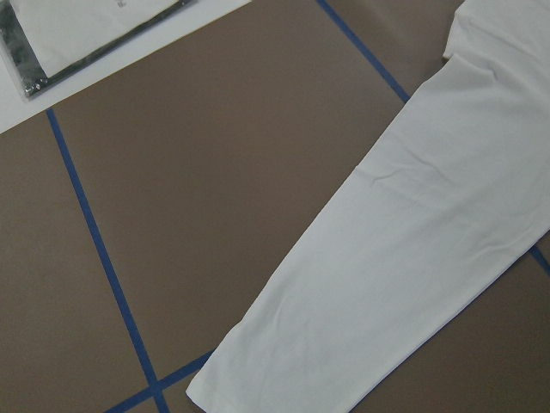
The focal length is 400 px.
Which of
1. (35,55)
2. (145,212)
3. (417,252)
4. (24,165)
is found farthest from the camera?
(35,55)

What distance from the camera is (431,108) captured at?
46.7 cm

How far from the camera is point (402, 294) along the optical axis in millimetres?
402

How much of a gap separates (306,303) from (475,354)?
0.544 feet

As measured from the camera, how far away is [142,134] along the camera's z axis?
0.510 m

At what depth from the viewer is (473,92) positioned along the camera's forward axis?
1.532 feet

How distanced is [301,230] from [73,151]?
0.315 m

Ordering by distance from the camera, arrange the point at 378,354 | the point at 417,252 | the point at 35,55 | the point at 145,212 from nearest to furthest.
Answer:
the point at 378,354
the point at 417,252
the point at 145,212
the point at 35,55

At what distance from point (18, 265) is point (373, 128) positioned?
449 millimetres

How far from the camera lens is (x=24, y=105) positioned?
0.690m

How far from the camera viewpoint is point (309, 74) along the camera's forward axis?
1.666 ft

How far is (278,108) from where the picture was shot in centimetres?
49.6

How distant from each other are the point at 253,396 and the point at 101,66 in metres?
0.598

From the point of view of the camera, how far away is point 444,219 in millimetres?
422

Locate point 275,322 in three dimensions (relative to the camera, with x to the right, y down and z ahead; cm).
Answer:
(0.0, 11.6, 41.0)

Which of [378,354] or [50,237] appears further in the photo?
[50,237]

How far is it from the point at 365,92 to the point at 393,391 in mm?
332

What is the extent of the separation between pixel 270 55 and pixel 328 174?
0.188m

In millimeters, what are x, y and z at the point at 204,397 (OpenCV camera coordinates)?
(-70, 186, 393)

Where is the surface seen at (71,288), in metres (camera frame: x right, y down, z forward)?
(-0.231, 0.090, 0.452)

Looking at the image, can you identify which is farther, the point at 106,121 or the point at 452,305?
the point at 106,121

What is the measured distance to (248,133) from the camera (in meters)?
0.490

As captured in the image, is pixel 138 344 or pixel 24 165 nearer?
pixel 138 344
